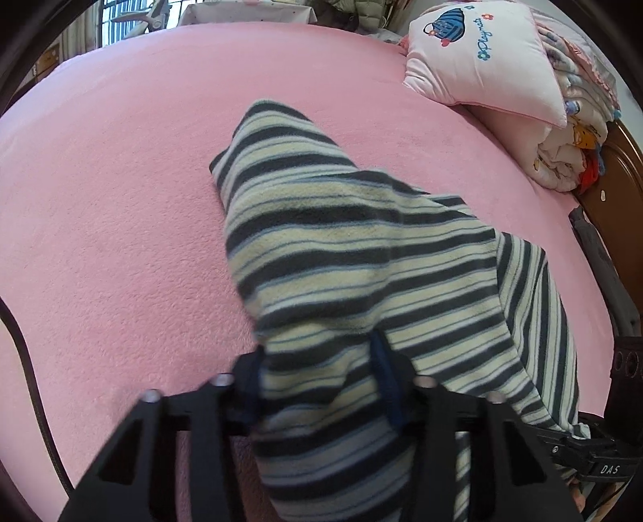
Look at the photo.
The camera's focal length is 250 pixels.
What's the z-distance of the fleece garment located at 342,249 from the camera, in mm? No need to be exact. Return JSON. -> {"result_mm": 96}
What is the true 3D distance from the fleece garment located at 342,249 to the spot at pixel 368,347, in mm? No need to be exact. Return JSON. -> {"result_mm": 44}
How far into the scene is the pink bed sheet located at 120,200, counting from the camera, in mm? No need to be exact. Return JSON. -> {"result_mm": 105}
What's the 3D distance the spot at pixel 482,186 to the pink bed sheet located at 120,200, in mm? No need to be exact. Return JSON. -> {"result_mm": 355}
